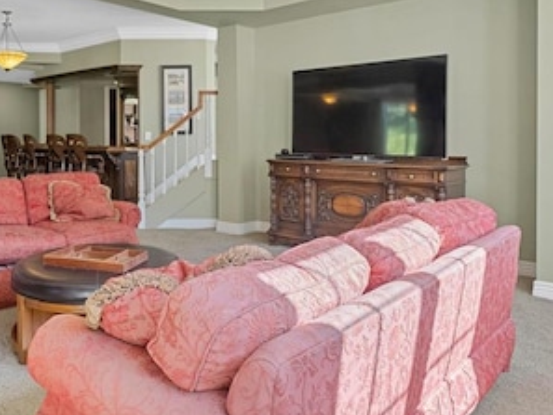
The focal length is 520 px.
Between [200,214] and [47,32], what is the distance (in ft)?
12.5

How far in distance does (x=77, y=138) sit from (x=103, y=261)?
183 inches

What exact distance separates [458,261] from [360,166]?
305cm

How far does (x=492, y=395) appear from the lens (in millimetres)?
2791

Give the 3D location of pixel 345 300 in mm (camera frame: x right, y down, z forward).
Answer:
(174, 252, 1577)

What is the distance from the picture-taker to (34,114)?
39.7 feet

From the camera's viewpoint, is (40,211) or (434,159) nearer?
(40,211)

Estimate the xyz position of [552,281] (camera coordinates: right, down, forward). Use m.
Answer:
(1.97, 0.51, 4.48)

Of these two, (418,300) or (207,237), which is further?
(207,237)

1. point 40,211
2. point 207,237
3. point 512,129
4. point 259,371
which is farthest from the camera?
point 207,237

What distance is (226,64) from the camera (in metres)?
6.19

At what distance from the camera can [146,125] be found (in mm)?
7486

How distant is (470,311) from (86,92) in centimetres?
996

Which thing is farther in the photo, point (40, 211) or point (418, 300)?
point (40, 211)

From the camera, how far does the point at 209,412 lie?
1213 mm

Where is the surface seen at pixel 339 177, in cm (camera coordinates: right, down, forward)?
(55, -31, 520)

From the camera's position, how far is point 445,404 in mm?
2173

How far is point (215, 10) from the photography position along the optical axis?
5.41m

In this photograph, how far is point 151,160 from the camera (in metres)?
6.69

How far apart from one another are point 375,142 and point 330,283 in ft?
12.7

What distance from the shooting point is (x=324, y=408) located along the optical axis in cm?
132

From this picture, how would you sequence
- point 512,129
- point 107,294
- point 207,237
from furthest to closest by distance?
point 207,237
point 512,129
point 107,294

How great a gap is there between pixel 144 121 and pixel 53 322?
625 centimetres
